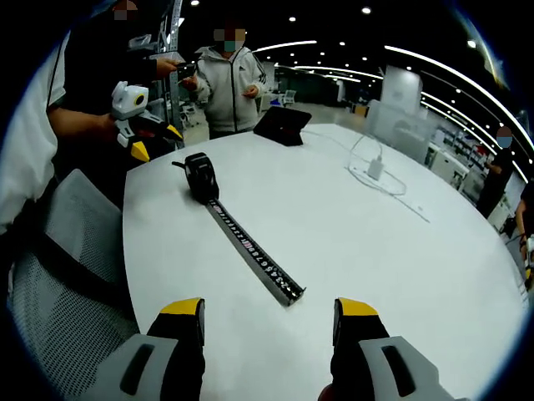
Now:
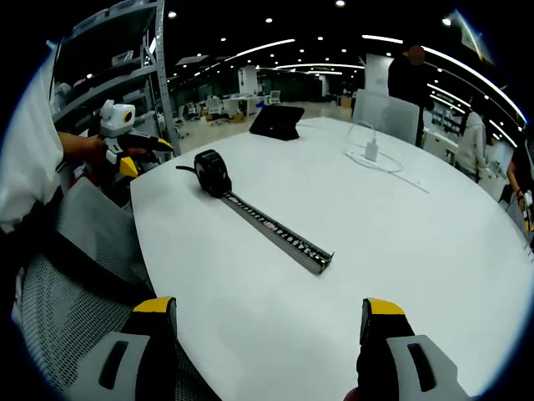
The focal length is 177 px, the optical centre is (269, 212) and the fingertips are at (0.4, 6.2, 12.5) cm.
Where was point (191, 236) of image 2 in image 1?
[170, 243]
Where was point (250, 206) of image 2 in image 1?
[232, 219]
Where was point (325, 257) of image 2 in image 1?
[296, 290]
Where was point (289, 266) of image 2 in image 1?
[259, 292]
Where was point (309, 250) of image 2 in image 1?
[281, 279]
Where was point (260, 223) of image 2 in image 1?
[238, 240]
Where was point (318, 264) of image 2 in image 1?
[287, 297]
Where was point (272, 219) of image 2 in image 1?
[251, 238]
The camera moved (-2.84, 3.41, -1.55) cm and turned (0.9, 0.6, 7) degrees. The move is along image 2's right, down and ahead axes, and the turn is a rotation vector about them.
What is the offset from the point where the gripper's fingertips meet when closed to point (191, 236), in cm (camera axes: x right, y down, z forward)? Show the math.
Match in image 1: (170, 243)
Lens distortion: too large to triangulate
Depth by eye: about 26.2 cm
Right of the camera: about -12.5 cm
Down from the camera: about 3.7 cm
From the fingertips = (right, down, depth) - fingertips = (-12.5, 3.7, 26.2) - (0.4, 6.2, 12.5) = (-12.9, -2.5, 13.7) cm
Between the fingers? no
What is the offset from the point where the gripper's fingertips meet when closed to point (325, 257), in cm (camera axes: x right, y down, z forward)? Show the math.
Match in image 1: (296, 290)
Lens distortion: too large to triangulate
Depth by eye: about 20.8 cm
Right of the camera: about 6.9 cm
Down from the camera: about 5.6 cm
From the fingertips = (right, down, depth) - fingertips = (6.9, 5.6, 20.8) - (0.4, 6.2, 12.5) = (6.5, -0.6, 8.3) cm
Between the fingers? no
